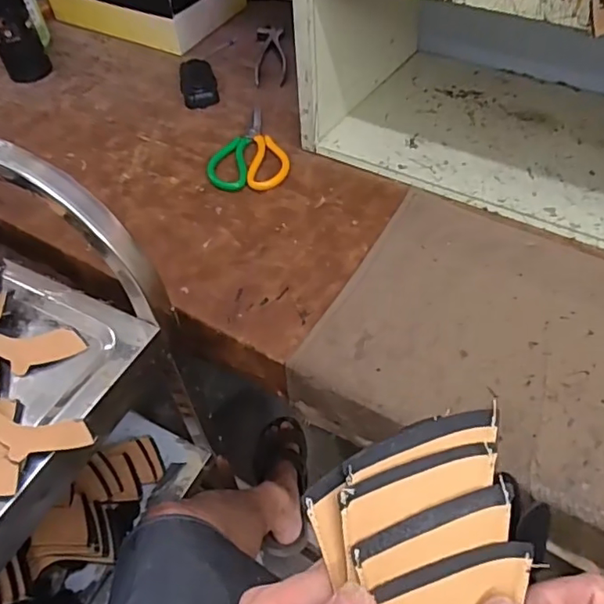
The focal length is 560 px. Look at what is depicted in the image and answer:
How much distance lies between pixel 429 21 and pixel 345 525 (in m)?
0.806

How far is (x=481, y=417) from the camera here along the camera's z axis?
240 millimetres

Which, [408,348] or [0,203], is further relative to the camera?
[0,203]

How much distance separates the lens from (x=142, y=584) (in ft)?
1.698

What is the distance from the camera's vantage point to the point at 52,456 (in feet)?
1.474

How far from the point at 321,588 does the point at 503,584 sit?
75mm

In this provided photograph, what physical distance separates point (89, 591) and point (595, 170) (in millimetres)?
772

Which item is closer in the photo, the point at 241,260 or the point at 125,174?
the point at 241,260

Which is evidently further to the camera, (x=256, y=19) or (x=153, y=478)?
(x=256, y=19)

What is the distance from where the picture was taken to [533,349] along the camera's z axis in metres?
0.529

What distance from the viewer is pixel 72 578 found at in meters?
0.647

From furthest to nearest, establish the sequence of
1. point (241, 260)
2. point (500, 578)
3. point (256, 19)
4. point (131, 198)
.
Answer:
1. point (256, 19)
2. point (131, 198)
3. point (241, 260)
4. point (500, 578)

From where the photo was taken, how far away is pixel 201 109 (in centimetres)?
81.6

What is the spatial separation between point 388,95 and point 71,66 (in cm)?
52.0

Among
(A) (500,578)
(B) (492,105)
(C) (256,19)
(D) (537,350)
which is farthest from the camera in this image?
(C) (256,19)

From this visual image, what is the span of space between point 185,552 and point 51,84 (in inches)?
28.72

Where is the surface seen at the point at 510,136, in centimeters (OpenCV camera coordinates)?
(27.2, -21.6, 72.7)

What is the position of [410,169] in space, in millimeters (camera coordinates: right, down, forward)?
(134, -164, 690)

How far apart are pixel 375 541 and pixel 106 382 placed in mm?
331

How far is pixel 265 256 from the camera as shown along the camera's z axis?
622 millimetres

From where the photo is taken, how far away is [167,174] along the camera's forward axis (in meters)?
0.721

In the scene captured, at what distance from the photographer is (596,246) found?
0.609 meters

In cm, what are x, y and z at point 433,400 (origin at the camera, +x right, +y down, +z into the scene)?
(11.8, 8.8, 50.2)
